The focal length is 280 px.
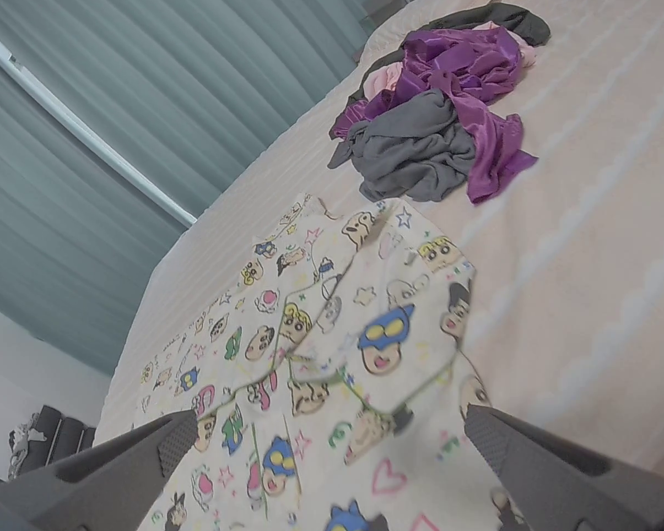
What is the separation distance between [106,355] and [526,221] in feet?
8.543

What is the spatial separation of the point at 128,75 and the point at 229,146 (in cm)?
68.1

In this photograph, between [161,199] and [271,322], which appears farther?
[161,199]

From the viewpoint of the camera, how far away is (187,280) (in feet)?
2.417

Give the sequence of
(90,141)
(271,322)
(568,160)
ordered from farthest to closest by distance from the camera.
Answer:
(90,141) → (271,322) → (568,160)

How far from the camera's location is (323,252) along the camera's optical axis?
31.8 centimetres

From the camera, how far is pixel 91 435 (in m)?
1.392

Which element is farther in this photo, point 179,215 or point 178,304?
point 179,215

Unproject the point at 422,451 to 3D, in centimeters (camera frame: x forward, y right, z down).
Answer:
(14.1, 5.3, 10.6)

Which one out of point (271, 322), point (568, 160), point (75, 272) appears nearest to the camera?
point (568, 160)

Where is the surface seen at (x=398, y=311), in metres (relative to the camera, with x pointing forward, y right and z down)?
(0.196, 0.047, 0.032)

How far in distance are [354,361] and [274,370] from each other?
0.392ft

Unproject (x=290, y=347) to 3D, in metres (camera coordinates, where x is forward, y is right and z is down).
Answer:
(0.285, -0.042, 0.085)

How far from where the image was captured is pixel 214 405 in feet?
1.001

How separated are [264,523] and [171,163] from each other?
5.473ft

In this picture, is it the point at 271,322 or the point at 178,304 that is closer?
the point at 271,322

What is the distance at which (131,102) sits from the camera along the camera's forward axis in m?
1.172

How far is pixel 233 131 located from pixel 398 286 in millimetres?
1537

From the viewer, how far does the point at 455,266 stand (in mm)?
219

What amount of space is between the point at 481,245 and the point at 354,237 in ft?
0.424

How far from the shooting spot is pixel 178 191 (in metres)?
1.477

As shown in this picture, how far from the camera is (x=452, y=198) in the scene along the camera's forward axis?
28.2cm

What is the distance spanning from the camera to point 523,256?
0.188 meters
